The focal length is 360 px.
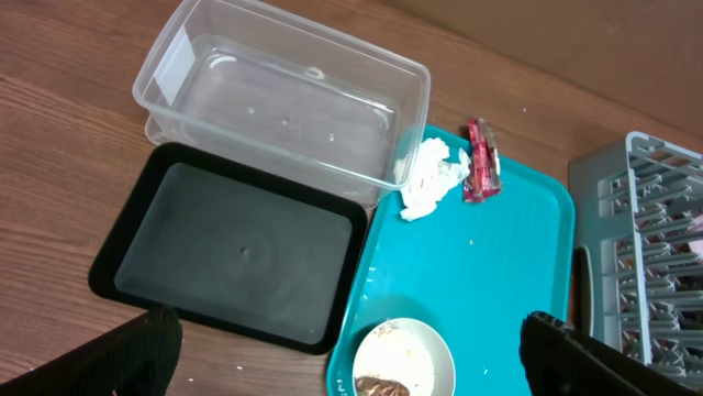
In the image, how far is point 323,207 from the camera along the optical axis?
1.549ft

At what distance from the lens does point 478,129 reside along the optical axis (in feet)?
1.794

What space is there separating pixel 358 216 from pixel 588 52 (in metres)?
0.497

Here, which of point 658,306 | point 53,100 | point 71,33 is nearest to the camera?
point 53,100

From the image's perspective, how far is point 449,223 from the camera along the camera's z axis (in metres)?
0.513

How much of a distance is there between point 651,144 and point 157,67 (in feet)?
2.234

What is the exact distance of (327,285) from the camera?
0.445 meters

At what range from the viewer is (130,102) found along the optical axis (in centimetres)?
45.9

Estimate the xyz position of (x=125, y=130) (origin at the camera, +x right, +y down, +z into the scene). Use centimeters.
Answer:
(-28.6, -8.7, 44.6)

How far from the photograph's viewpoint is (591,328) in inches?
18.87

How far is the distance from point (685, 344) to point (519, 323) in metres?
0.243

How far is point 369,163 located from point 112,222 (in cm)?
32.9

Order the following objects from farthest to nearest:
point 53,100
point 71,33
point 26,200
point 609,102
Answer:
point 609,102 → point 71,33 → point 53,100 → point 26,200

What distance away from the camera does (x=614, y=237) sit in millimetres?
488

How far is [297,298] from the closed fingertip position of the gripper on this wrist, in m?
0.354

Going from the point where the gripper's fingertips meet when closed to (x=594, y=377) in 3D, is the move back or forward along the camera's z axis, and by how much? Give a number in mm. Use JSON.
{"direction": "back", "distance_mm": 27}

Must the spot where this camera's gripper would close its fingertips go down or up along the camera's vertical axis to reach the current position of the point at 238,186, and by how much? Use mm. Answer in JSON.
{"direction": "up", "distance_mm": 50}

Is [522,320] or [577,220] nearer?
[522,320]

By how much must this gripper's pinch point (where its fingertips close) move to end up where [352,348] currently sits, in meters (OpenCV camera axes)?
(0.000, 0.146, 0.334)

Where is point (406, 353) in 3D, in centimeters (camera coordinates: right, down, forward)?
(6.5, 18.6, 42.8)

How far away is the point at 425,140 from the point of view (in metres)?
0.536

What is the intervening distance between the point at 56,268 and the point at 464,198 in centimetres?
51.3

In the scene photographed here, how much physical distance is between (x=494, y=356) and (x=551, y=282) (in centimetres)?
14.8

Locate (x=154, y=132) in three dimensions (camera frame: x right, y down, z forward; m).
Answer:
(-0.248, -0.083, 0.443)

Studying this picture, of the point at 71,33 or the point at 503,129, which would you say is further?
the point at 503,129

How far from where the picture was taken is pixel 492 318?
484 mm

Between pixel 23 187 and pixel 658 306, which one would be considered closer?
pixel 23 187
